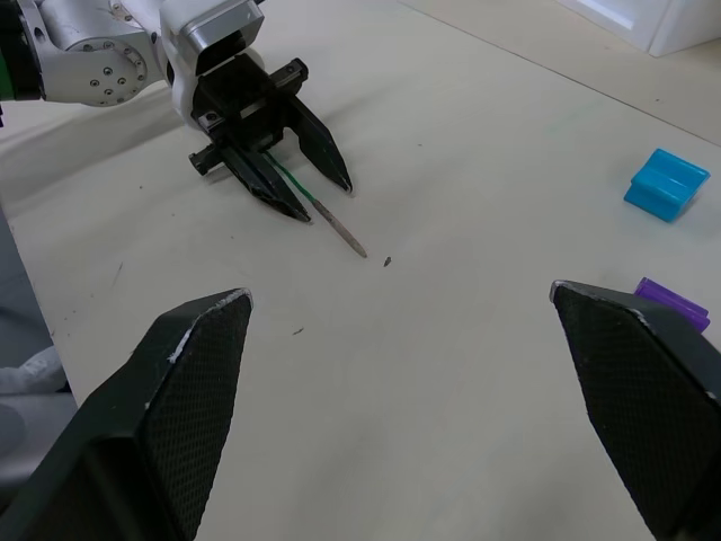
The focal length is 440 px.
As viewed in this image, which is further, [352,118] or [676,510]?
[352,118]

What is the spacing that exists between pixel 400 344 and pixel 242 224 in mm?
125

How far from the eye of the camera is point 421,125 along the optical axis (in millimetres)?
318

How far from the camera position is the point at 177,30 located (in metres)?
0.229

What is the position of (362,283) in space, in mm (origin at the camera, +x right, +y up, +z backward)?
(1, -9, -235)

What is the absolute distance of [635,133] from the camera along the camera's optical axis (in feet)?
0.984

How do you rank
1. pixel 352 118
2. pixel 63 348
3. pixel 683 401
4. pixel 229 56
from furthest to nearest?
1. pixel 352 118
2. pixel 229 56
3. pixel 63 348
4. pixel 683 401

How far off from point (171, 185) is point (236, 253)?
86 mm

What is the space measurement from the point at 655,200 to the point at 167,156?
0.319m

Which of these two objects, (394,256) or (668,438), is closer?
(668,438)

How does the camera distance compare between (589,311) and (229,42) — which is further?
(229,42)

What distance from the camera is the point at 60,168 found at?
1.061 feet

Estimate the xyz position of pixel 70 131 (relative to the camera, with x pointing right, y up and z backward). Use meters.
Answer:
(-0.234, 0.109, -0.353)

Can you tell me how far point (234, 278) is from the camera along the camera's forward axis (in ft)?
0.800

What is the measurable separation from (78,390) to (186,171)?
0.159 m

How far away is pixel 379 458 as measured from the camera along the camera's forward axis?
0.180m

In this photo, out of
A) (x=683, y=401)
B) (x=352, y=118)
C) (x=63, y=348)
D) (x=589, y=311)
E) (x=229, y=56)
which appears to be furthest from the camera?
(x=352, y=118)

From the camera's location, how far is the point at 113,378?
0.206 feet

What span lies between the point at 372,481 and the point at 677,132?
30.2 centimetres

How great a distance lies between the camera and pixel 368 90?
0.352 meters

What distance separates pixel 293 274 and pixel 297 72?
14.0 centimetres

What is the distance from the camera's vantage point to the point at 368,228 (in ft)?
0.851

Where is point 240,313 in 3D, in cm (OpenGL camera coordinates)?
(-2.6, -1.0, -9.8)
